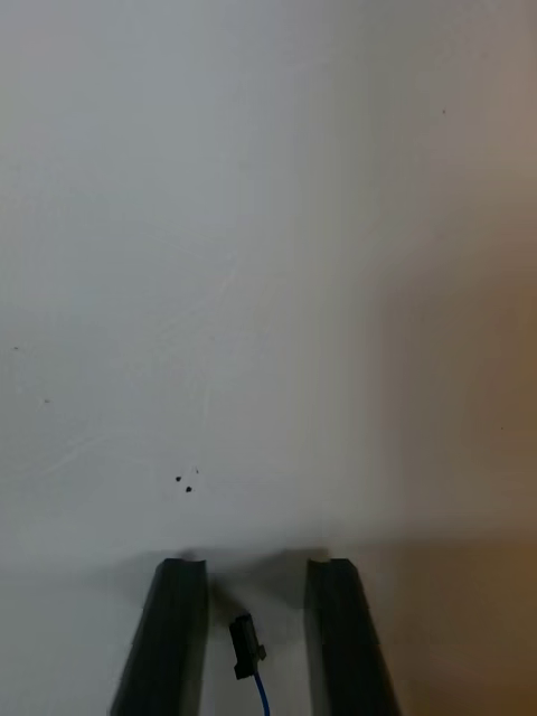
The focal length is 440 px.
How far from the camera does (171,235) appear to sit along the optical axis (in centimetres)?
9.3

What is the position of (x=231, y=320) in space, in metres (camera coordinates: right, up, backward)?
(-0.006, 0.008, -0.095)

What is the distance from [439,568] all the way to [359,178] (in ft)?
0.300

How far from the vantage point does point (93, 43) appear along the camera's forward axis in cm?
8.7

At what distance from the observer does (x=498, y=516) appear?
103mm

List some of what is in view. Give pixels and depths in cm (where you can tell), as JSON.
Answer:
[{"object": "blue wire", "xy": [261, 694]}, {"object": "small black connector", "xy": [247, 643], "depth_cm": 9.9}]

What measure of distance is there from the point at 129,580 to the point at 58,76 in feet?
0.361

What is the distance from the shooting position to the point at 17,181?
9.0 centimetres

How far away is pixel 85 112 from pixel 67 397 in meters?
0.060

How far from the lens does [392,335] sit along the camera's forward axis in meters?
0.097

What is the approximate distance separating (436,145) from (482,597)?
4.13 inches

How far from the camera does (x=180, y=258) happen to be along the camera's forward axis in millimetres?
93

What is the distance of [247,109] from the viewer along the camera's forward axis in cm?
9.0

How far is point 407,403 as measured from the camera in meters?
0.099

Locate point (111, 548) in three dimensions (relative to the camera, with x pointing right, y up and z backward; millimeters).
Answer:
(-34, -44, -101)
